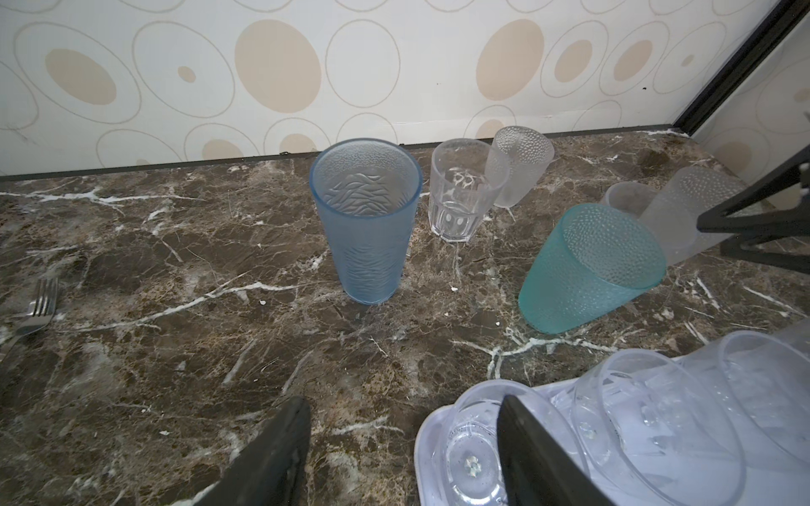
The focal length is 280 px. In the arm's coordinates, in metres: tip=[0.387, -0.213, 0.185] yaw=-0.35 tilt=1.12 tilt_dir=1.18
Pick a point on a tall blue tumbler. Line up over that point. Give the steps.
Tall blue tumbler: at (364, 174)
Where the gripper would land: (381, 459)
Offset right in the picture ≈ -0.024 m
Offset up in the picture ≈ 0.184 m
Picture right, in the arm's axes = (cos(yaw), sin(yaw)) = (cos(-0.35), sin(-0.35)) = (0.939, -0.343)
Picture up, in the arm's axes = (-sin(yaw), cos(yaw)) = (0.343, 0.939)
Move = offset right · picture right + offset up · picture up = -0.024 · (0.939, -0.343) + 0.184 · (0.343, 0.939) = (0.041, 0.181) m
Goal = tip + move = (0.387, -0.213) + (0.041, 0.181) = (0.428, -0.032) m
Distance to move = √(0.041² + 0.181²) = 0.186 m
Already lined up (within 0.02 m)? 0.186 ≥ 0.02, so no
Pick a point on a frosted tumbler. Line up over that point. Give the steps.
Frosted tumbler: at (600, 262)
Where the gripper would land: (381, 459)
Offset right in the picture ≈ 0.156 m
Offset up in the picture ≈ 0.106 m
Picture right, in the arm's axes = (cos(yaw), sin(yaw)) = (cos(-0.35), sin(-0.35)) = (0.939, -0.343)
Picture up, in the arm's axes = (-sin(yaw), cos(yaw)) = (0.343, 0.939)
Move = offset right · picture right + offset up · picture up = 0.156 · (0.939, -0.343) + 0.106 · (0.343, 0.939) = (0.183, 0.046) m
Goal = tip + move = (0.387, -0.213) + (0.183, 0.046) = (0.570, -0.167) m
Distance to move = √(0.183² + 0.046²) = 0.189 m
Already lined up (within 0.02 m)? 0.189 ≥ 0.02, so no
